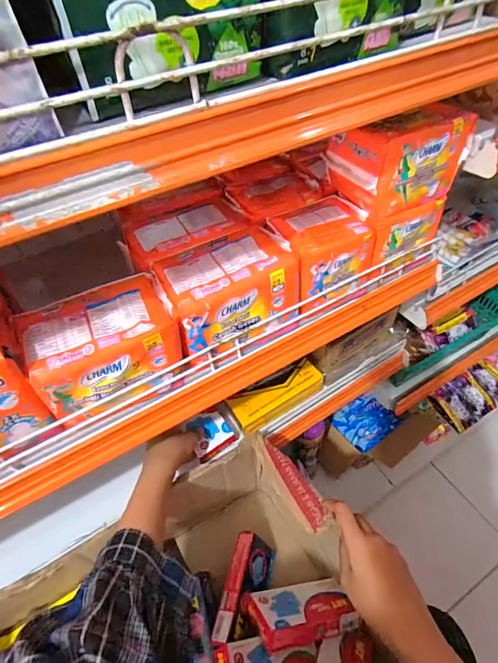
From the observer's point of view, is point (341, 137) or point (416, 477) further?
point (416, 477)

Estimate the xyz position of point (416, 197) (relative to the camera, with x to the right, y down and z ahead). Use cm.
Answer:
(18.1, -14.5, 40.9)

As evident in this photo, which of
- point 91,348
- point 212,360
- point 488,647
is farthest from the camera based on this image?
point 488,647

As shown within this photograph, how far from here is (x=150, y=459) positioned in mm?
437

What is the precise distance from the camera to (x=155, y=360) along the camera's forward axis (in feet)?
1.158

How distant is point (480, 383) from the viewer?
3.425 feet

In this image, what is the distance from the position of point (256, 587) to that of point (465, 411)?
2.480ft

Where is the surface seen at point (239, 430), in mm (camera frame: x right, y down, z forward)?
(-14, 150, 570)

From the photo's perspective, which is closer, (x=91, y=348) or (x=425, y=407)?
(x=91, y=348)

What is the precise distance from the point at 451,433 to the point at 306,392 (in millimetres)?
613

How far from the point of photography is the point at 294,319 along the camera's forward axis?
43.0 centimetres

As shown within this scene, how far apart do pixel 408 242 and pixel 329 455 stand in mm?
628

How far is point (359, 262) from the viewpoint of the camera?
0.422 metres

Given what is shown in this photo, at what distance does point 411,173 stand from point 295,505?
1.307 ft

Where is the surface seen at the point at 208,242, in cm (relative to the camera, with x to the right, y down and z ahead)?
(-4.3, -9.5, 40.0)

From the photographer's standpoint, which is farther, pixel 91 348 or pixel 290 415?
pixel 290 415

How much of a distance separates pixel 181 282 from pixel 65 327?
109 millimetres

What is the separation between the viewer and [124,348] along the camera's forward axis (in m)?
0.325

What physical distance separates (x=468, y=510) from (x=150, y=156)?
1.095 m

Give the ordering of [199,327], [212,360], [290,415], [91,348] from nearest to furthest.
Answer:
[91,348], [199,327], [212,360], [290,415]

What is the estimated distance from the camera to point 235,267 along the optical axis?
0.365 m

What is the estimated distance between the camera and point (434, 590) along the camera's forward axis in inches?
35.78

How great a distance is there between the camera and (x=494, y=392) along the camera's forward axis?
103.3cm
